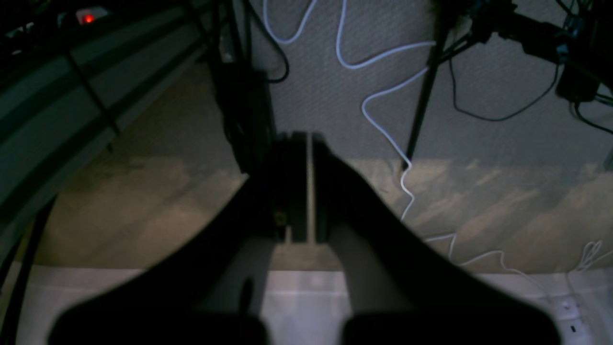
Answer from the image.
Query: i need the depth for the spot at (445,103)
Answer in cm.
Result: 67.4 cm
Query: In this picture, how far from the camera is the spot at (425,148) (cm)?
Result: 75.8 cm
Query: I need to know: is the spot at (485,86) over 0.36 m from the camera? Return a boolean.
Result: true
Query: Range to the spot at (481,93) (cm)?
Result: 66.2 cm
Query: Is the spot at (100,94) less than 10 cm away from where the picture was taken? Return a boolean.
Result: false
